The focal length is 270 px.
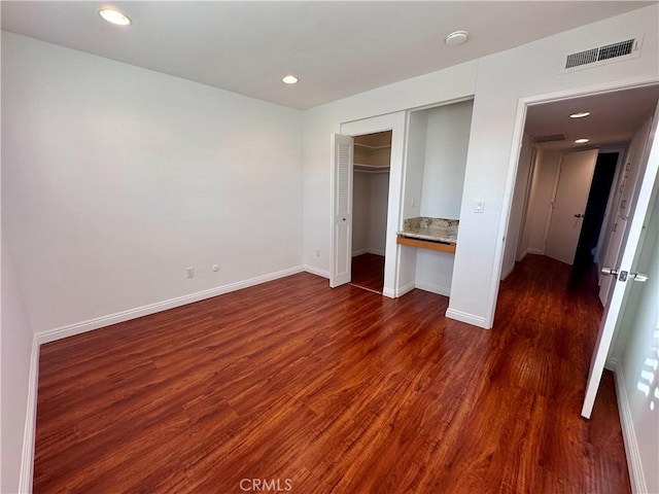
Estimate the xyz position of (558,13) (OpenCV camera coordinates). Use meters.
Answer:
(1.52, -1.54, 1.79)

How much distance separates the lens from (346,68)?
8.64 feet

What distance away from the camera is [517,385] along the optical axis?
1.97 m

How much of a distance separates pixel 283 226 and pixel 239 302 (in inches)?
53.4

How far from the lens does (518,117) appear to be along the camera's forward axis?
7.52ft

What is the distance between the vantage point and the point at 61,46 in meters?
2.21

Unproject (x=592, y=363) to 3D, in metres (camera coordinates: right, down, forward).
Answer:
(1.61, 0.71, 1.65)

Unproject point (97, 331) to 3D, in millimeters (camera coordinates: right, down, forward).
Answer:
(-2232, 817, 2598)

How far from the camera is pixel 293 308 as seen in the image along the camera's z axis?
3178mm

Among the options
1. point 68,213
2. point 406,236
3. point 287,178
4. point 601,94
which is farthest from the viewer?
point 287,178

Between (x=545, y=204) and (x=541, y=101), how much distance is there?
450 cm

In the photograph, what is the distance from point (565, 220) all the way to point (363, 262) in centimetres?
407

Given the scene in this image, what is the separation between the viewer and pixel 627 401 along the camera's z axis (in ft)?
5.53

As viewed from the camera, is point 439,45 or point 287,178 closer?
point 439,45

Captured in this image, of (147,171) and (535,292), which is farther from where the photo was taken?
(535,292)

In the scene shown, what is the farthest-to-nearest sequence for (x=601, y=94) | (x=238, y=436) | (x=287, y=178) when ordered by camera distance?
(x=287, y=178)
(x=601, y=94)
(x=238, y=436)

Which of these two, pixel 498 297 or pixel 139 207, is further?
pixel 498 297

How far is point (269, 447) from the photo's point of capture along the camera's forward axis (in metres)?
1.49

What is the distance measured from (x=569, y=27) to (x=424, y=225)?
2209 millimetres

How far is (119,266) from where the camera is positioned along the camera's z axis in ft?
8.93

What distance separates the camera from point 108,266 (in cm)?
266

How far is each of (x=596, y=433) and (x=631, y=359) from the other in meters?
0.64

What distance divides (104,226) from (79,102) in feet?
3.58
